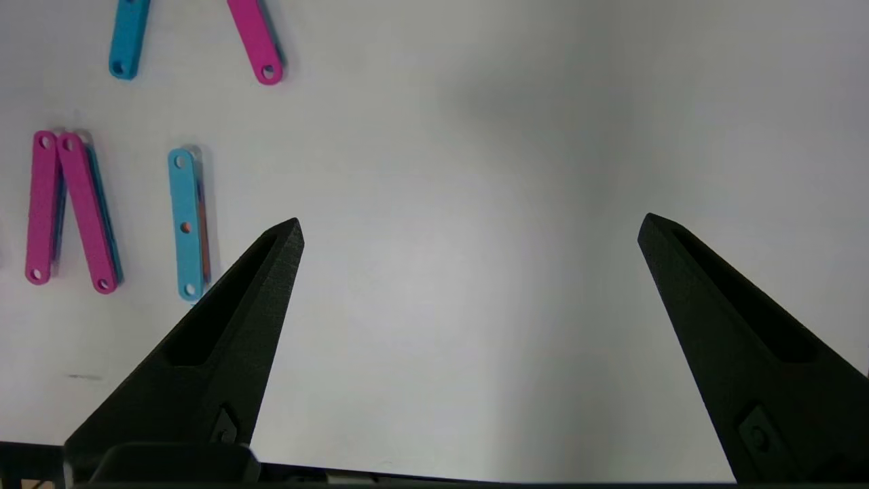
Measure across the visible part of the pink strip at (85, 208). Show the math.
Real size ≈ 12.9 cm
Edges: (67, 132), (107, 293)
Apparent size = √((107 − 67)² + (293 − 132)²) = 166 px
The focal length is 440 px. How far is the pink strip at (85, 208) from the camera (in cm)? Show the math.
Depth = focal length × real size ÷ apparent size = 440 × 12.9 ÷ 166 = 34.2 cm
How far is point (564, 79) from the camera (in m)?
0.301
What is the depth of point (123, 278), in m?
0.367
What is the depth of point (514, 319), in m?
0.336
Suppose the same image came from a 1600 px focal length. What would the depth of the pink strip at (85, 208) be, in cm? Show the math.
Depth = focal length × real size ÷ apparent size = 1600 × 12.9 ÷ 166 = 124.3 cm
